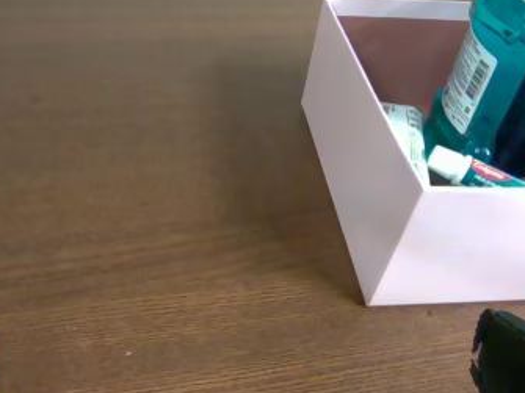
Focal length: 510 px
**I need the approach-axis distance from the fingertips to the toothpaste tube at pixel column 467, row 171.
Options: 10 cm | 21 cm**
21 cm

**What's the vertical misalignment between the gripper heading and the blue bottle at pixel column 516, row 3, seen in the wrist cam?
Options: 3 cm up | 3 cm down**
3 cm up

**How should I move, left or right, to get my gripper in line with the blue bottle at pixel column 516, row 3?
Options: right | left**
right

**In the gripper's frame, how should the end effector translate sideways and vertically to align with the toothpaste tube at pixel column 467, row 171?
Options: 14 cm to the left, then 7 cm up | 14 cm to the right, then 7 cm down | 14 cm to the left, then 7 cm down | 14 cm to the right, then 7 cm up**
14 cm to the right, then 7 cm down

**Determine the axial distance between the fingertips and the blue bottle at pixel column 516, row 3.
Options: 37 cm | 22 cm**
22 cm

